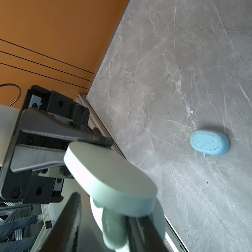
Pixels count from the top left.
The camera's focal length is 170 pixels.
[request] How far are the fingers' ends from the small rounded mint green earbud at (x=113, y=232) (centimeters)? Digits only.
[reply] 1.5
